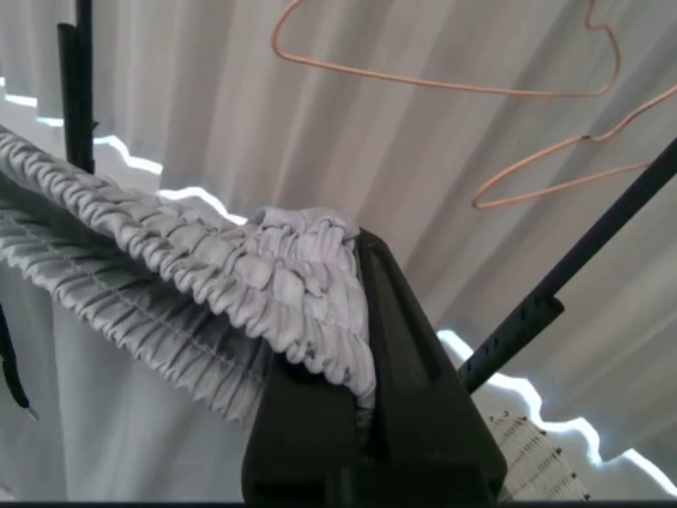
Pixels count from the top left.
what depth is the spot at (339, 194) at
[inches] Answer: 53.0 inches
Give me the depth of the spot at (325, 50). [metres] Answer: 1.137 metres
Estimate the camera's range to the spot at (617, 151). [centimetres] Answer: 101.1 centimetres
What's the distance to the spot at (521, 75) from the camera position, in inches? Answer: 39.5 inches
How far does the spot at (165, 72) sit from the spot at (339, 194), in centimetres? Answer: 65.1 centimetres
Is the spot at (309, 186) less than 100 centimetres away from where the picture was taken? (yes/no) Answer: no
